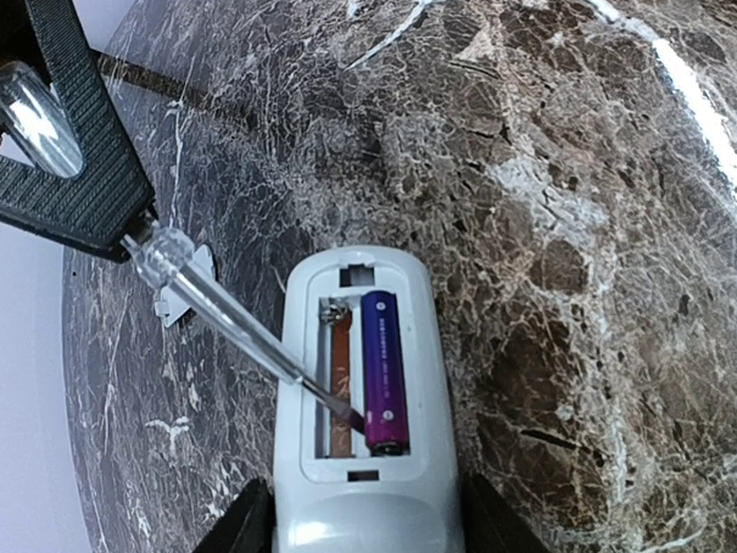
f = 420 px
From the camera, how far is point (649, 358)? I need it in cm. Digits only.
9.3
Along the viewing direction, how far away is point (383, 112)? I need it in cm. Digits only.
15.6
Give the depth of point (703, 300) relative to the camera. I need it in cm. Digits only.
8.5
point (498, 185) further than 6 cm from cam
yes
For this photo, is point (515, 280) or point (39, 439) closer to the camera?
point (515, 280)
